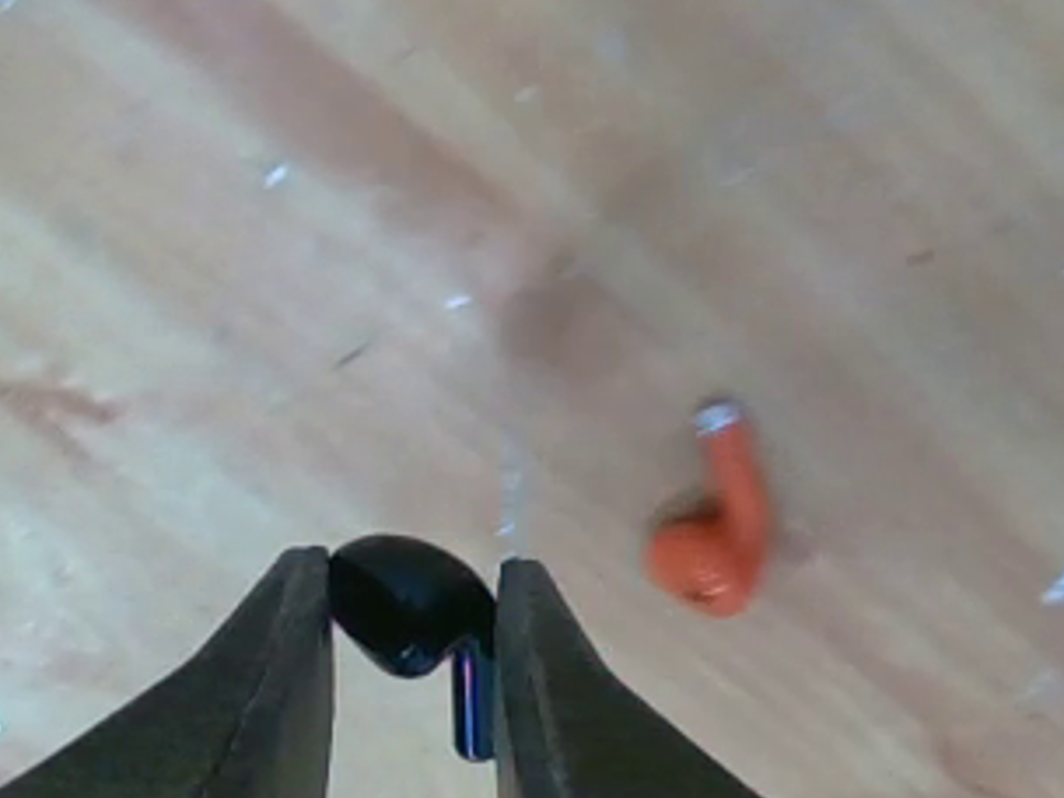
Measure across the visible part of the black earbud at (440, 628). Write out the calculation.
True size ~ 1.3 cm
Edge pixels: (393, 674), (485, 587)
Size in pixels = sqrt((485 - 393)**2 + (674 - 587)**2) = 127 px
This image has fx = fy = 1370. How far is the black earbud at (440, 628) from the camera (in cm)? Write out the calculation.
Distance from the camera = focal length * true size / size in pixels = 1370 * 1.3 / 127 = 14.0 cm
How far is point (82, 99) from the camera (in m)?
0.17
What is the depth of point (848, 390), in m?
0.19
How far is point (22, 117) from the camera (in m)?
0.17
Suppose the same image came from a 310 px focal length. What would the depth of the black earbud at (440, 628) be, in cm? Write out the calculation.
Distance from the camera = focal length * true size / size in pixels = 310 * 1.3 / 127 = 3.2 cm
